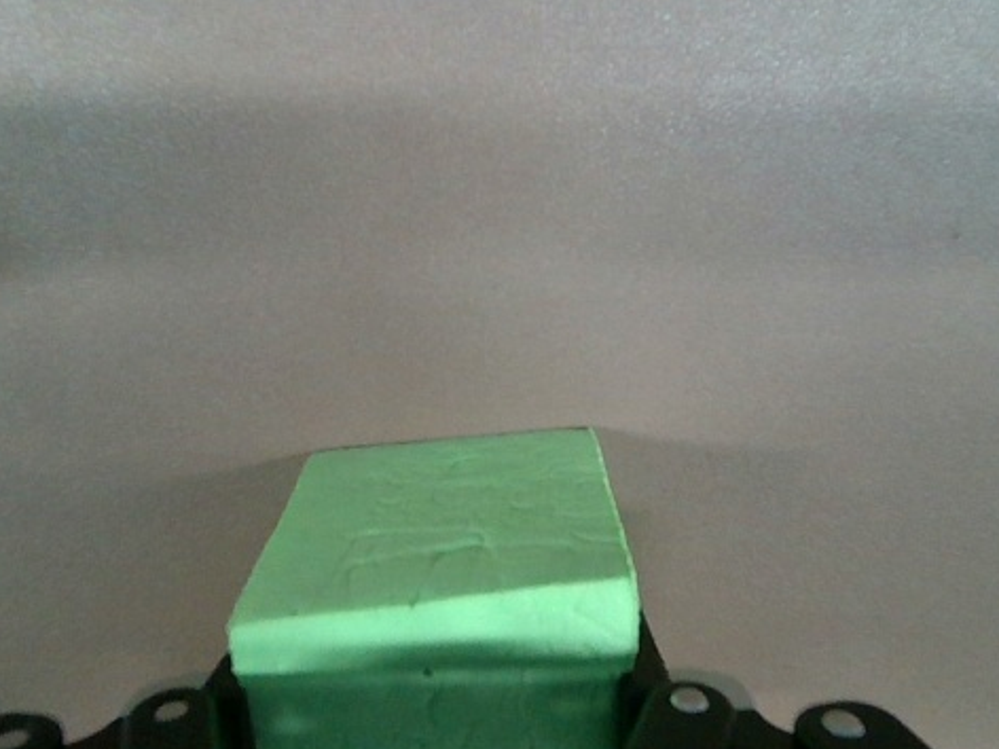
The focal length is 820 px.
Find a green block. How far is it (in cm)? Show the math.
Pixel: (432, 627)
Endpoints: (231, 626), (638, 626)
Apparent span = 638 - 231 = 407 px
Physical span ≈ 5.8 cm
Distance = focal length * physical span / apparent span = 820 * 5.8 / 407 = 11.7 cm
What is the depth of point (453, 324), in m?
0.165
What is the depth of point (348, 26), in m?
0.149
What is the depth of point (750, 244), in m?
0.163
